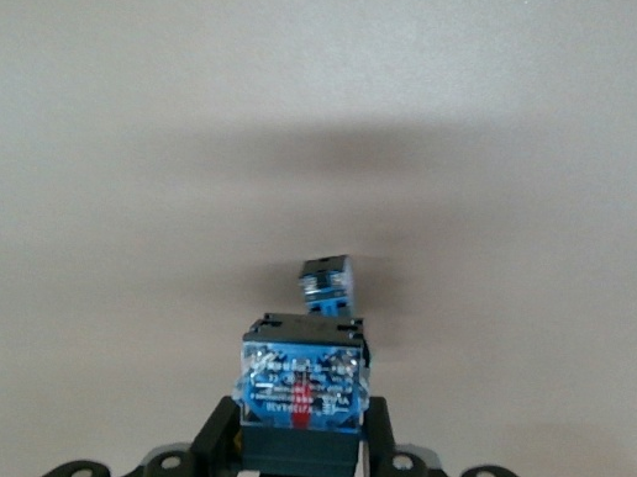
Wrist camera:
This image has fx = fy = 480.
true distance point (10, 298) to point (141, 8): 23 cm
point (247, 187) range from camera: 32 cm
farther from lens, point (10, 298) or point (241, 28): point (10, 298)
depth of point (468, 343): 34 cm
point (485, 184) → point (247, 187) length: 16 cm
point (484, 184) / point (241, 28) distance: 18 cm
